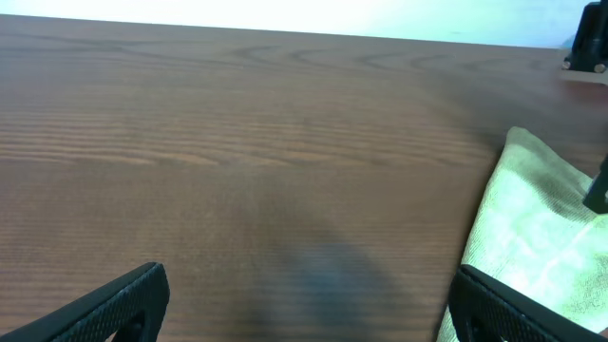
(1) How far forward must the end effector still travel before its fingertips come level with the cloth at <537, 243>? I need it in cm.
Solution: 15.4 cm
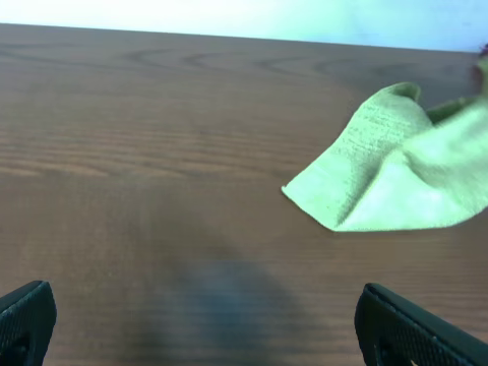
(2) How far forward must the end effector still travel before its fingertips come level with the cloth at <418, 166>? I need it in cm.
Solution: 21.4 cm
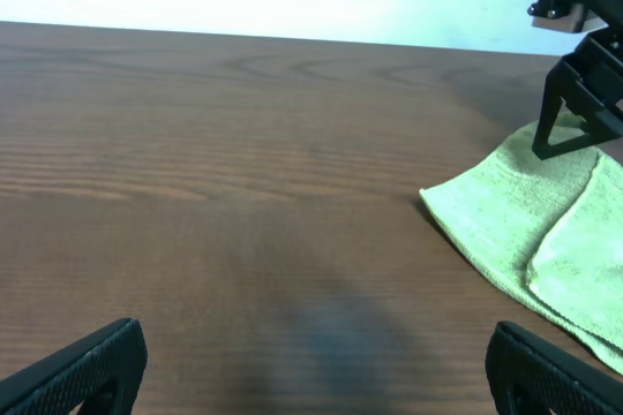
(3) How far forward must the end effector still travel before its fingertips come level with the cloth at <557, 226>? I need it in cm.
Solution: 21.1 cm
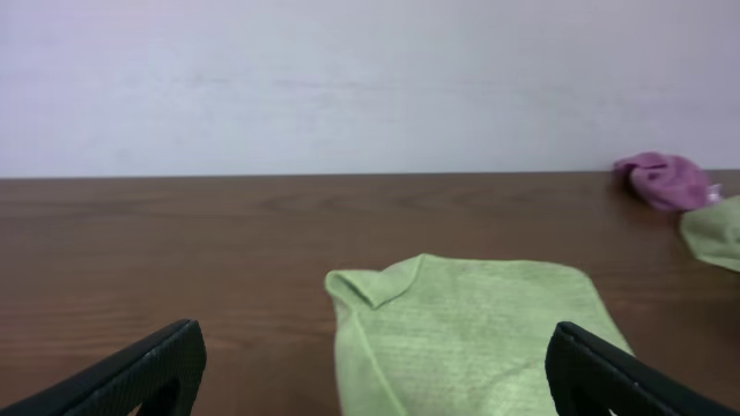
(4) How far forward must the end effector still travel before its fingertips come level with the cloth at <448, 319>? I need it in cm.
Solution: 21.4 cm
